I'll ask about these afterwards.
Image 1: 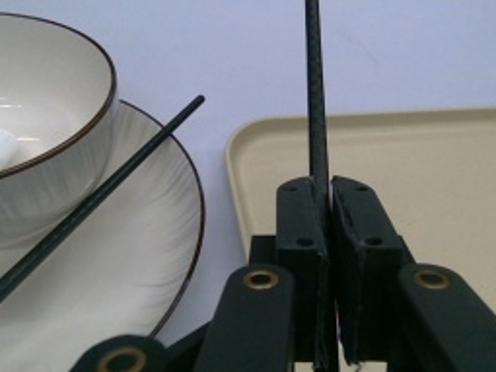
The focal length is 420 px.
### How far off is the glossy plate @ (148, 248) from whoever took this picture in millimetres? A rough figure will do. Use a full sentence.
From where the picture was taken, the glossy plate @ (148, 248) is about 199 millimetres away.

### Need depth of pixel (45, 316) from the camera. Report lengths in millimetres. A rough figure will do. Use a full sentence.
Judging by eye, pixel (45, 316) is 177 millimetres from the camera.

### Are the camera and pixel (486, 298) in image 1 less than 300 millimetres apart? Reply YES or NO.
YES.

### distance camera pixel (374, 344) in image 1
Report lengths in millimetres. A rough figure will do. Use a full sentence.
Relative to the camera, pixel (374, 344) in image 1 sits at a depth of 76 millimetres.

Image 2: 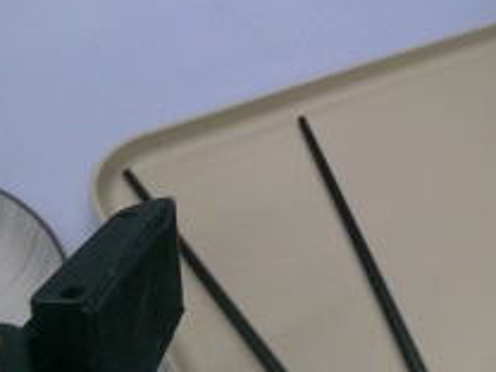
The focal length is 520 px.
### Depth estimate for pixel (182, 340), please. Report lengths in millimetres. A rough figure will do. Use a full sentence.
The z-distance from the camera to pixel (182, 340) is 195 millimetres.

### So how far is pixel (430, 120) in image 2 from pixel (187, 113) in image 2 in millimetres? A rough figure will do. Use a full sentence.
Pixel (430, 120) in image 2 and pixel (187, 113) in image 2 sit about 136 millimetres from each other.

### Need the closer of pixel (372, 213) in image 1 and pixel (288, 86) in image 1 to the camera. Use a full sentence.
The nearer to the camera, of pixel (372, 213) in image 1 and pixel (288, 86) in image 1, is pixel (372, 213) in image 1.

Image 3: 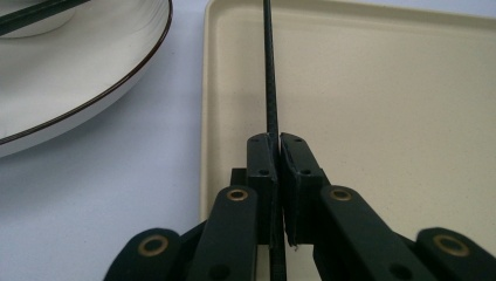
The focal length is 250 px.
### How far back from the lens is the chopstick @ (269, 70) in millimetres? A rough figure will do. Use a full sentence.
In camera coordinates, the chopstick @ (269, 70) has a depth of 125 millimetres.

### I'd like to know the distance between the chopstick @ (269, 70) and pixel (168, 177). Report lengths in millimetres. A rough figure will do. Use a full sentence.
Going straight from the chopstick @ (269, 70) to pixel (168, 177) covers 70 millimetres.

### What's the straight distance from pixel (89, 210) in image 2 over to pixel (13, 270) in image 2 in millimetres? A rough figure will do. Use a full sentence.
The distance of pixel (89, 210) in image 2 from pixel (13, 270) in image 2 is about 46 millimetres.

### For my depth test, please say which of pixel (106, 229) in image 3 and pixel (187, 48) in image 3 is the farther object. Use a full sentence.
Of pixel (106, 229) in image 3 and pixel (187, 48) in image 3, the camera is farther from pixel (187, 48) in image 3.

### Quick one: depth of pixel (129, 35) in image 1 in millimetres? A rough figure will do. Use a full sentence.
In camera coordinates, pixel (129, 35) in image 1 has a depth of 332 millimetres.

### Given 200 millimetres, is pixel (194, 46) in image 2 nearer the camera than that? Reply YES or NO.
NO.

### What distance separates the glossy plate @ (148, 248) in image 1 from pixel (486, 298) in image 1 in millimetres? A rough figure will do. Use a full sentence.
The direct distance between the glossy plate @ (148, 248) in image 1 and pixel (486, 298) in image 1 works out to 167 millimetres.

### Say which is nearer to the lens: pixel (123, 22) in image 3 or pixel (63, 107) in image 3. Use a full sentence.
The nearer to the camera, of pixel (123, 22) in image 3 and pixel (63, 107) in image 3, is pixel (63, 107) in image 3.

